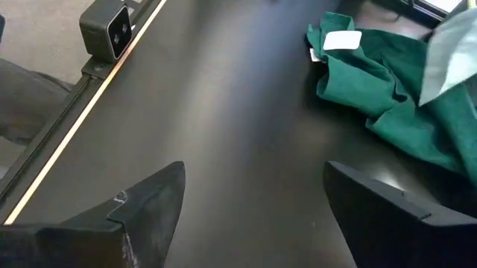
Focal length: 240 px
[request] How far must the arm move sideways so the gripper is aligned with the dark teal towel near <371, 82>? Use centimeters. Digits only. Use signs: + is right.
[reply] 17.2
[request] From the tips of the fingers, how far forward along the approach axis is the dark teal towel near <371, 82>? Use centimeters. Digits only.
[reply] 24.0
